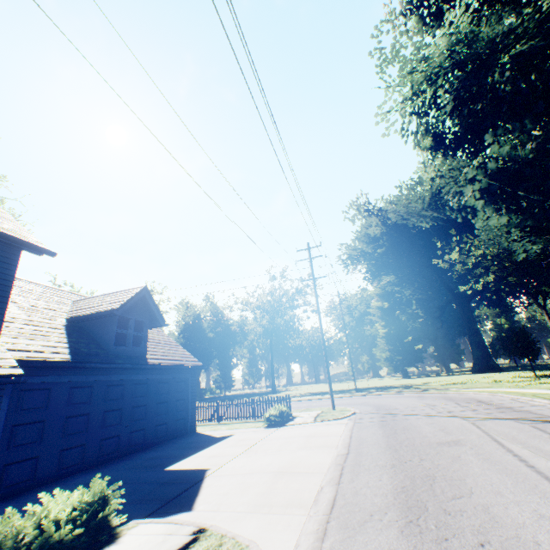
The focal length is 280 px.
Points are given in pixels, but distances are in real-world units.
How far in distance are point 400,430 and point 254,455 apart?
5553 mm

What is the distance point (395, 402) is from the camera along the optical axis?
18609 millimetres

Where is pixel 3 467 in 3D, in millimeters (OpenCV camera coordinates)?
(-7133, 5075, 7234)

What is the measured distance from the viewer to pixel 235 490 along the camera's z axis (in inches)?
235

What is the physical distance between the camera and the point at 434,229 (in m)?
43.9

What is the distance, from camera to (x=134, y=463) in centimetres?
948

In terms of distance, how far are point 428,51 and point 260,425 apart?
1108 inches

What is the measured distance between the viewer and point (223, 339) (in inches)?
2931

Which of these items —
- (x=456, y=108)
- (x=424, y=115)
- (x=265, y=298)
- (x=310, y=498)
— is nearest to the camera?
(x=310, y=498)

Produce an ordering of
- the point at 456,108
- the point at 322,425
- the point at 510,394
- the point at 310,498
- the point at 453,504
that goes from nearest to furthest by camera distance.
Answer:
the point at 453,504 < the point at 310,498 < the point at 322,425 < the point at 510,394 < the point at 456,108

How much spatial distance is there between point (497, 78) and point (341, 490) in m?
25.6

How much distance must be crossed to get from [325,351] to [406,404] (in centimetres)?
580

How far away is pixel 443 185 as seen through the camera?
85.7ft

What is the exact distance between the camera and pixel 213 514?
4.96 metres

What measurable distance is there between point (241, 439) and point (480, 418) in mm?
9684

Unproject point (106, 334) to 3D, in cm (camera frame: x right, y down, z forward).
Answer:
(-709, 251, 1155)

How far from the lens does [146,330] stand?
13359 millimetres

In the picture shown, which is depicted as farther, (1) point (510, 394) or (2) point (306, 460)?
(1) point (510, 394)

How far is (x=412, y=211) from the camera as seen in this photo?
29.9 metres

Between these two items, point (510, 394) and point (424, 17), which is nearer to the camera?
point (510, 394)

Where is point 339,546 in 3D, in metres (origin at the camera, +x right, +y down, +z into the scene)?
(0.88, 3.67, 3.71)

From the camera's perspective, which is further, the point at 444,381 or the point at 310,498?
the point at 444,381

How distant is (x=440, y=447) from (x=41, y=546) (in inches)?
347
